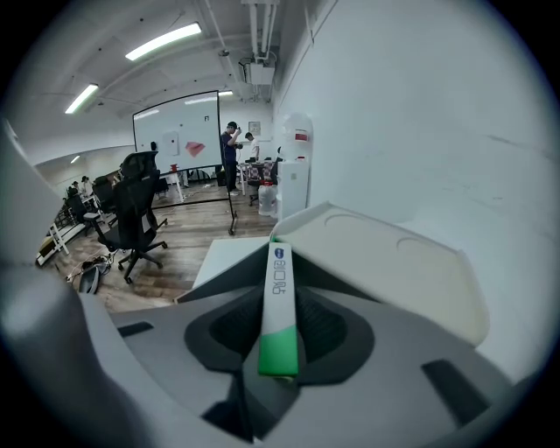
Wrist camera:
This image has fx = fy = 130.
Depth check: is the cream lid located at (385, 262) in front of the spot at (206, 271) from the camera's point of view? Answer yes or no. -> Yes
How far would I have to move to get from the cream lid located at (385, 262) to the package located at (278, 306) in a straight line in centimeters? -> 10.1 cm
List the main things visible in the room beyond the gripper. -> Whiteboard, office chairs, people, water dispenser, ceiling lights, tables
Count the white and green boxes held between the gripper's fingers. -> There is one box held in the gripper.
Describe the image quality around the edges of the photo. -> Dark, curved fisheye vignetting
